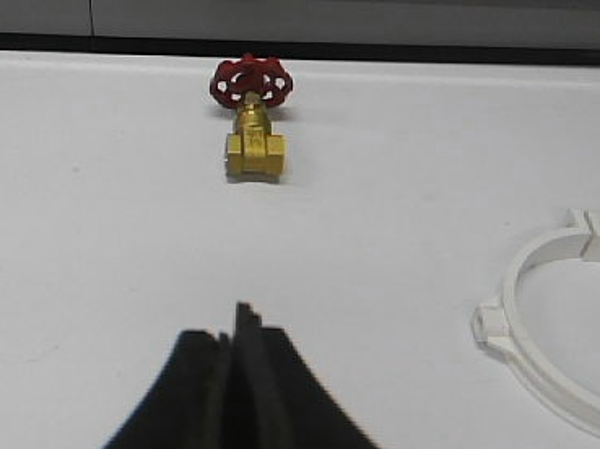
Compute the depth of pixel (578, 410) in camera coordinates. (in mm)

392 millimetres

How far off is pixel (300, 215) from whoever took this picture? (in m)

0.465 metres

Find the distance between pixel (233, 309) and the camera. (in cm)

41.6 centimetres

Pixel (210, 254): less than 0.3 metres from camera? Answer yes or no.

no

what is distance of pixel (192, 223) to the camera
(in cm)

45.1 centimetres

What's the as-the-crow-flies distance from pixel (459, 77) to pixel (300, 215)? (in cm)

18.1 centimetres

